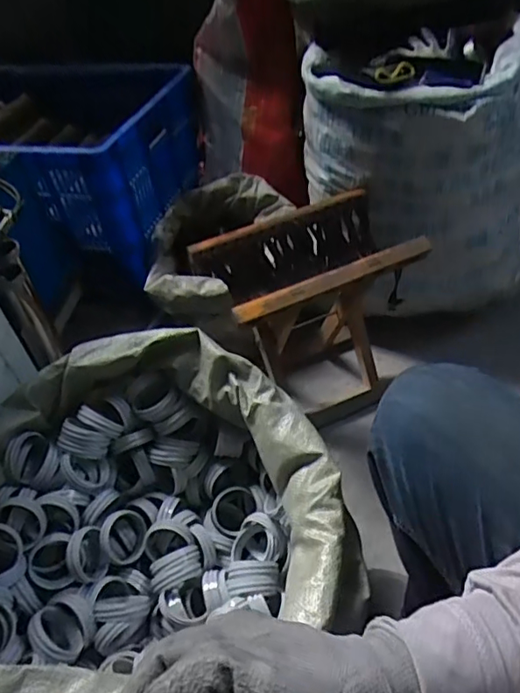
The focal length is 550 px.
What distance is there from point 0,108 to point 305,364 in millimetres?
1137

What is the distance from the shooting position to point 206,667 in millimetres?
260

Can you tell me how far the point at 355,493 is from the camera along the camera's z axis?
0.95 metres

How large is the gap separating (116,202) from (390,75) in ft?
2.02

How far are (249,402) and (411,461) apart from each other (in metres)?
0.21

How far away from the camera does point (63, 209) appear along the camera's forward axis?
3.916 ft

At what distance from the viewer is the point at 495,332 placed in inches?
46.42

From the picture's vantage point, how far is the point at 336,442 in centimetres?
102.1

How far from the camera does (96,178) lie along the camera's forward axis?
1.14 metres

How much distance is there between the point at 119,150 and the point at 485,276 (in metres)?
0.78

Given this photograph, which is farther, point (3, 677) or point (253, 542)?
point (253, 542)

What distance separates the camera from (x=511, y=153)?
94.7 cm

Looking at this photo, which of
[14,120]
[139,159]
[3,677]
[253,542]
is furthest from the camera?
[14,120]

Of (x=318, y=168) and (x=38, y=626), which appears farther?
(x=318, y=168)

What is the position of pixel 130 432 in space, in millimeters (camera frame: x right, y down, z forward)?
(-159, 106, 679)

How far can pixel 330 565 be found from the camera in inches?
19.55

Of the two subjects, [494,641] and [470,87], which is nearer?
[494,641]

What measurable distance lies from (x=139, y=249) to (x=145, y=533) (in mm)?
751

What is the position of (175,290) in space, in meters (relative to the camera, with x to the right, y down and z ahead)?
(-0.167, -0.112, 1.088)

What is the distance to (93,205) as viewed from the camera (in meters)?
1.18

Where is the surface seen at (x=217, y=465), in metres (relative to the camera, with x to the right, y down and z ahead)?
(-0.055, 0.153, 0.708)

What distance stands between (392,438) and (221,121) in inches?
43.82

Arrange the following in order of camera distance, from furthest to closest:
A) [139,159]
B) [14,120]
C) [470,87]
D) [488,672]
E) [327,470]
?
1. [14,120]
2. [139,159]
3. [470,87]
4. [327,470]
5. [488,672]
